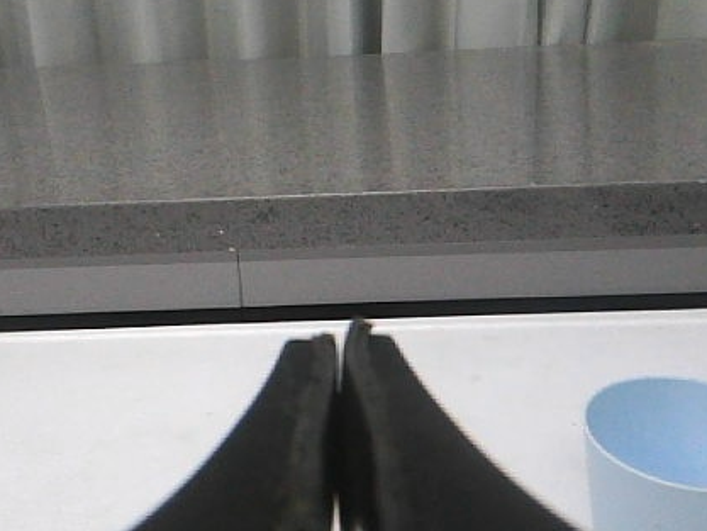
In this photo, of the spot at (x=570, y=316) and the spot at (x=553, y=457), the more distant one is the spot at (x=570, y=316).
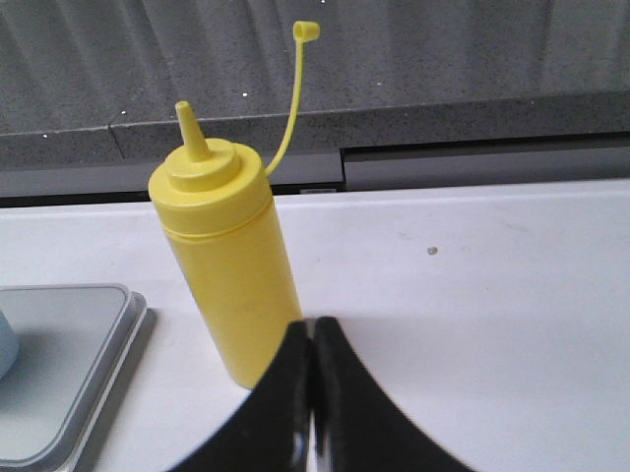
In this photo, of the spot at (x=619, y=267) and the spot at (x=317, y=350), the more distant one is the spot at (x=619, y=267).
